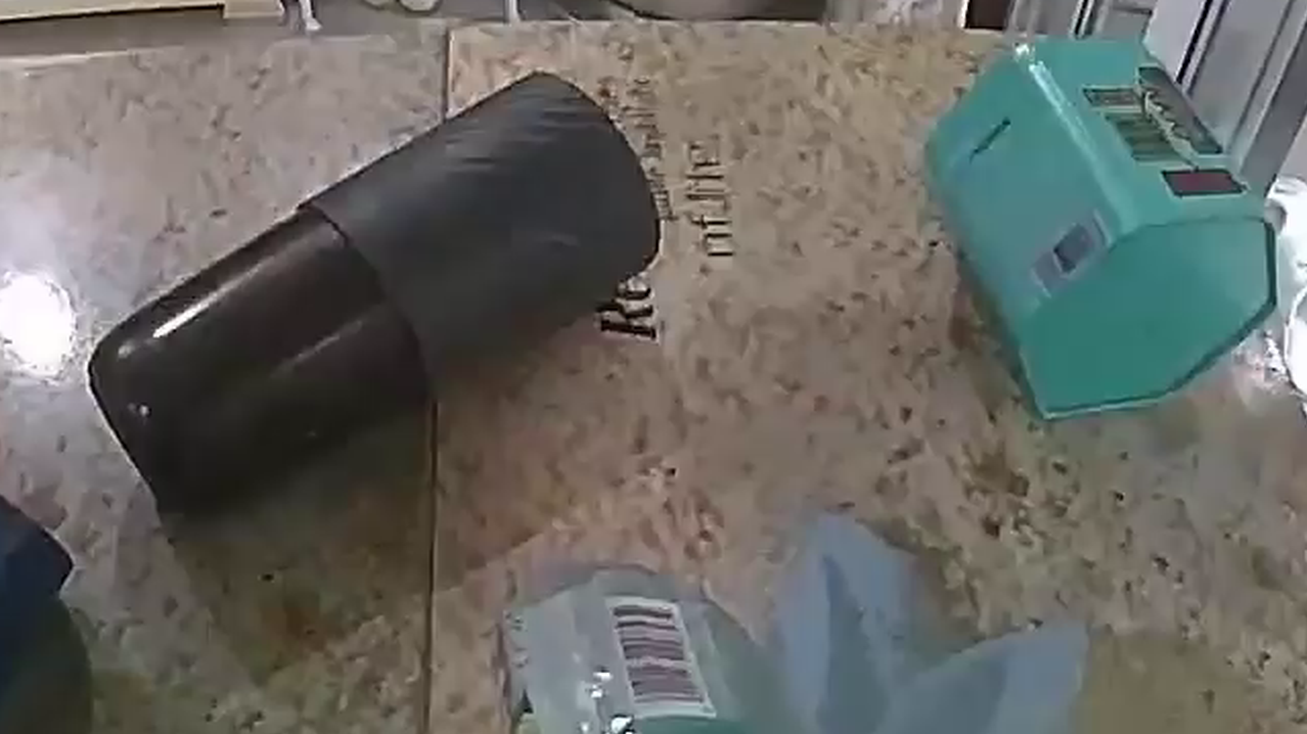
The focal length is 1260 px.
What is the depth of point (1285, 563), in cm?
37.1
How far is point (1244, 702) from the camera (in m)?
0.344
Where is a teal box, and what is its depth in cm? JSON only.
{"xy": [1109, 238], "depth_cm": 33.6}
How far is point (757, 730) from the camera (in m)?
0.351
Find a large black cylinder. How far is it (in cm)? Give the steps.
Position in the image: (496, 227)
Opposite edges: (117, 435), (633, 151)
Span in pixels = sqrt((633 - 117)**2 + (435 - 151)**2) = 589 px
Real span ~ 18.0 cm
Depth = focal length * real span / span in pixels = 1260 * 18.0 / 589 = 38.5 cm
